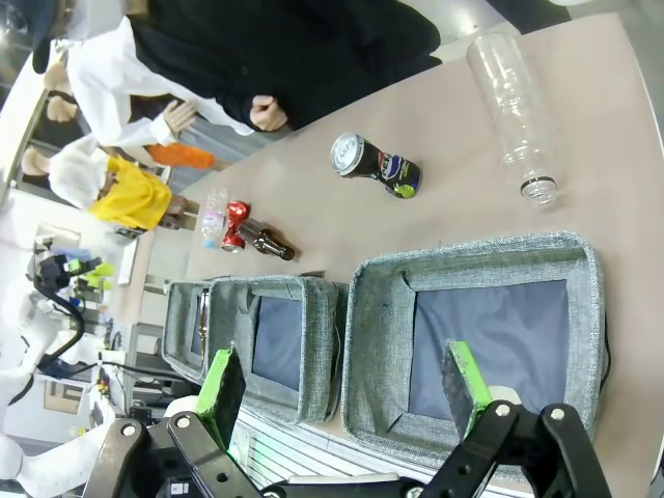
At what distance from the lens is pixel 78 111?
85.83 inches

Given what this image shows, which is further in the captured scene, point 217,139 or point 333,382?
point 217,139

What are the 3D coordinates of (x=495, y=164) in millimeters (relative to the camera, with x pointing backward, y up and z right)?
(-443, 119, 208)

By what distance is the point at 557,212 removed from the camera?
0.370 m

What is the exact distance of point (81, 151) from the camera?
2112 mm

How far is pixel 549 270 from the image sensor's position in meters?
0.351

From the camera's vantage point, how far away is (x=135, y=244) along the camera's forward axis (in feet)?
8.137

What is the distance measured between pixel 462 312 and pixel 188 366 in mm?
675

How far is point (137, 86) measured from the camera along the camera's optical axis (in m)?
0.973

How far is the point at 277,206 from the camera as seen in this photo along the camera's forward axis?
807mm

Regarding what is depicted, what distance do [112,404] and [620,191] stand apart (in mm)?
2695

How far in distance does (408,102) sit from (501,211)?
26.7 centimetres

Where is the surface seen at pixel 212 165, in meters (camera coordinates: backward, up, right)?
(-2.860, 0.734, -0.966)

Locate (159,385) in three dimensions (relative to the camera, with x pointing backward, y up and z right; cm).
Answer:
(-267.6, -102.5, -138.6)

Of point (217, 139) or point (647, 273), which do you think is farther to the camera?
point (217, 139)

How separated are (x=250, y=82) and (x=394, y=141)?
34.4 cm

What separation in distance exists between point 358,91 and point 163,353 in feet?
2.712

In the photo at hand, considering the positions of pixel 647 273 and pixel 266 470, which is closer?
pixel 647 273

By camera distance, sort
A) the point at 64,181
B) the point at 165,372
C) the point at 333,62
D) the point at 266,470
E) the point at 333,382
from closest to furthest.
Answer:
the point at 333,382 → the point at 333,62 → the point at 266,470 → the point at 64,181 → the point at 165,372

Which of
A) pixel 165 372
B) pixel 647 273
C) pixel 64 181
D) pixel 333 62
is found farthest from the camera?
pixel 165 372

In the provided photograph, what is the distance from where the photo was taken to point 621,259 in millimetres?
305

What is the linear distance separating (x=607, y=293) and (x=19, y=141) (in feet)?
23.656

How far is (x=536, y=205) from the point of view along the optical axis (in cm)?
38.4
